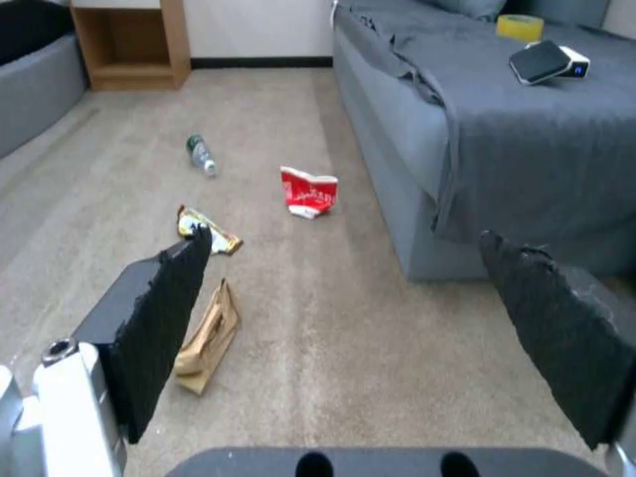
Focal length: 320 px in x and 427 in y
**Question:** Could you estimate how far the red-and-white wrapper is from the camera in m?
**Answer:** around 0.872 m

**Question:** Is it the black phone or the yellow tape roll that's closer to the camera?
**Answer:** the black phone

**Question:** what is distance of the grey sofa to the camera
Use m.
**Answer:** around 0.519 m

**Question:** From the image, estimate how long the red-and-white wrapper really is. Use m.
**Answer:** around 0.156 m

